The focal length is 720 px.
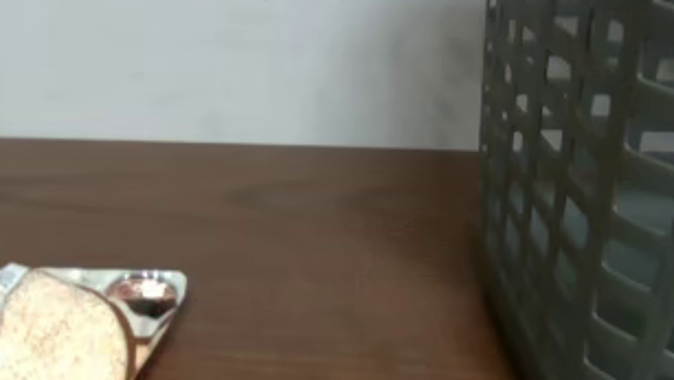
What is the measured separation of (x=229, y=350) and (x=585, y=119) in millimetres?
217

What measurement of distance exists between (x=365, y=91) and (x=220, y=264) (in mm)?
221

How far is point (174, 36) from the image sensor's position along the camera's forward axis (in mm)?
574

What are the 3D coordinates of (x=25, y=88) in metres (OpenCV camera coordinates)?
(-0.261, -0.084, 0.590)

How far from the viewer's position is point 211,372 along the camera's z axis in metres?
0.359

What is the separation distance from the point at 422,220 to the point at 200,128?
0.703ft

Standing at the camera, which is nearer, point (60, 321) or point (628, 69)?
point (628, 69)

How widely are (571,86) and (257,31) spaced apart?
0.349 metres

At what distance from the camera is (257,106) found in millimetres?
604

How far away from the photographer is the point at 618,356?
0.865 feet

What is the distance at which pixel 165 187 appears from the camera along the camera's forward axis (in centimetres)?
54.3

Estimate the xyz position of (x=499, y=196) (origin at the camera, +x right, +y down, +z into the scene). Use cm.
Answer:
(8.5, 0.4, 38.7)

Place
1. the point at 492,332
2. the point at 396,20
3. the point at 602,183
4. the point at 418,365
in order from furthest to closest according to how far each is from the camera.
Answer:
the point at 396,20
the point at 492,332
the point at 418,365
the point at 602,183

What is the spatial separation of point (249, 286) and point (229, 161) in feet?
0.596

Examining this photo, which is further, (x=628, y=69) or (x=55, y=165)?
(x=55, y=165)

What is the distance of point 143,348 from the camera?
0.354 metres

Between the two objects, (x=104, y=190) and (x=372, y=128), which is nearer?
(x=104, y=190)

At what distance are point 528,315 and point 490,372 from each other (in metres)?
0.046

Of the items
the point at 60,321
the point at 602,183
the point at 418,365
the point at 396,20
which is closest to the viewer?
the point at 602,183

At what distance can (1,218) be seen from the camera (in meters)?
0.488

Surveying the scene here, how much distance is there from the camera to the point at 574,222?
0.296 m

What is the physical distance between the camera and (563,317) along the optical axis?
0.967 ft

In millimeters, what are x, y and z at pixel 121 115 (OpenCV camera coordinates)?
(-184, -63, 604)
